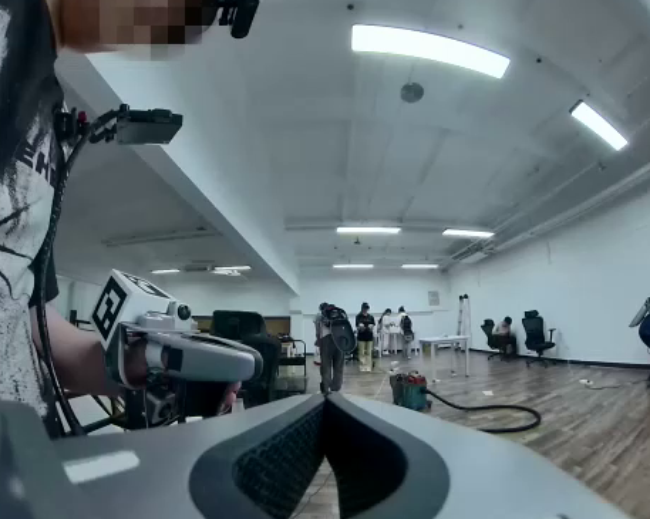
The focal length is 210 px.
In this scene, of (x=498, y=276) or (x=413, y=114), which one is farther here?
(x=498, y=276)

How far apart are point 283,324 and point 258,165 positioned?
420.3cm

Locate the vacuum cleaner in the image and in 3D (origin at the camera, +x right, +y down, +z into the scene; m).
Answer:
(410,390), at (1.013, 1.513, 2.135)

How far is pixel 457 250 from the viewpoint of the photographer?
6.210 metres

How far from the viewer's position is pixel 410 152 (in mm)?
3236

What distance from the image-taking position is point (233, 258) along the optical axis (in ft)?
19.893

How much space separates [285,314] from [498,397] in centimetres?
512.3

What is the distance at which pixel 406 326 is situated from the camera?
5824 millimetres

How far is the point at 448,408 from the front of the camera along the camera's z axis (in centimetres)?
196.6

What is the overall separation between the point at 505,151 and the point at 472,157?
1.904 feet

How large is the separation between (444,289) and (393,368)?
342.7cm

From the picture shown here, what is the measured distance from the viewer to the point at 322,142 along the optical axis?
313.8 centimetres

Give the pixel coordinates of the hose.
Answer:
(501, 408)

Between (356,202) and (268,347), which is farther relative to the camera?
(356,202)

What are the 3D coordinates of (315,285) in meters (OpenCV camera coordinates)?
(-0.295, 0.748, 6.320)

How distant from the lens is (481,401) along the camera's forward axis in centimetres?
198.1

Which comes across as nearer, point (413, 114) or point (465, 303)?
point (413, 114)

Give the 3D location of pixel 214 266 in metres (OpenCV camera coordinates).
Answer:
(-3.229, 0.144, 5.924)

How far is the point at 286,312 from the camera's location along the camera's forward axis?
5.833 meters
